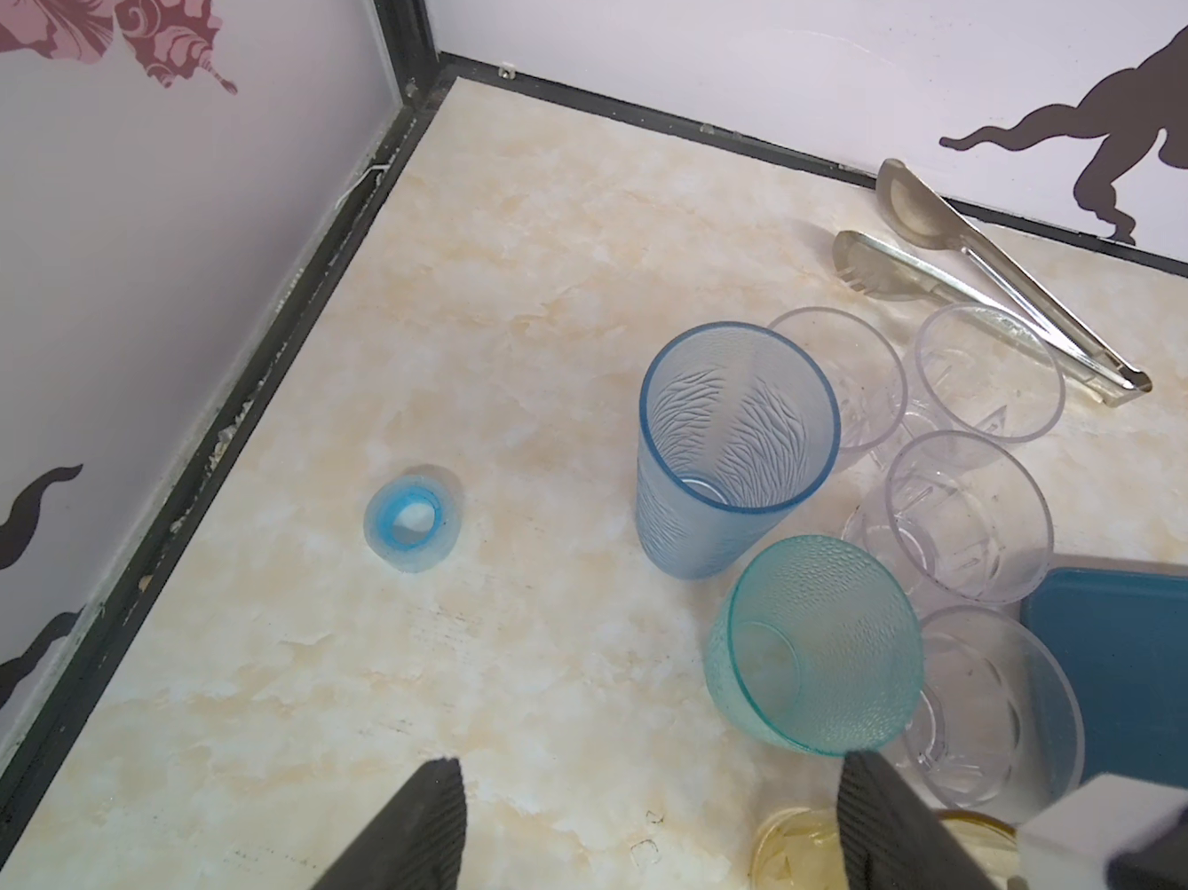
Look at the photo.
With the gripper camera view in mind, would the frosted tumbler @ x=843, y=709 be narrower than 5 inches?
yes
Which way must the frosted tumbler move to be centred horizontally in the photo, right or left?
left
